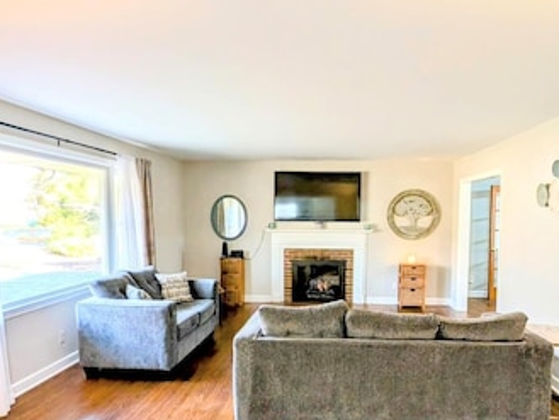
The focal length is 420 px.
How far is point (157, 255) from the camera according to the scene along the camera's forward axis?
19.3ft

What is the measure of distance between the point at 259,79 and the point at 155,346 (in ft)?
7.70

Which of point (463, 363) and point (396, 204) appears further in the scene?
point (396, 204)

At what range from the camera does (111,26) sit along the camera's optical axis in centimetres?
197

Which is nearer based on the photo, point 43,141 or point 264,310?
point 264,310

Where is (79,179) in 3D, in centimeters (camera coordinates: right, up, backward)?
(-200, 27, -457)

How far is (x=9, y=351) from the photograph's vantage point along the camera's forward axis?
11.2ft

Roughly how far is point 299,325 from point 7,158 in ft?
9.14

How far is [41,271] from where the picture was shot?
3970 millimetres

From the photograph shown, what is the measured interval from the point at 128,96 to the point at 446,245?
5.05m

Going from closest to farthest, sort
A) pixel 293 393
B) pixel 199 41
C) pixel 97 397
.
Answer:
1. pixel 199 41
2. pixel 293 393
3. pixel 97 397

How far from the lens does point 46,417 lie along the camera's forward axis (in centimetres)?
302

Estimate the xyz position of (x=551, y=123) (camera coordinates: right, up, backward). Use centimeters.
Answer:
(235, 73, -342)

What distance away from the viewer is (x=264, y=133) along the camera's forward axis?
4334 mm

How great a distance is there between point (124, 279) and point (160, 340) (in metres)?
0.89

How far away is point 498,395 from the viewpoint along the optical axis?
7.52 feet

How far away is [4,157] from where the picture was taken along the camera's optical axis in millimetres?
3654

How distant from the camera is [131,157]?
17.0 ft

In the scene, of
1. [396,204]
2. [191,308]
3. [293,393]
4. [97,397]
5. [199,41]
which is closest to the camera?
[199,41]

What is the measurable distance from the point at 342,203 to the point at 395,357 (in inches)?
162

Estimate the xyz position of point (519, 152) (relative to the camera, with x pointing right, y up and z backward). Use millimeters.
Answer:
(2455, 568, -4065)

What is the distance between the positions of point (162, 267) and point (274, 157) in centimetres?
225

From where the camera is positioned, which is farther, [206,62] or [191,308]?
[191,308]
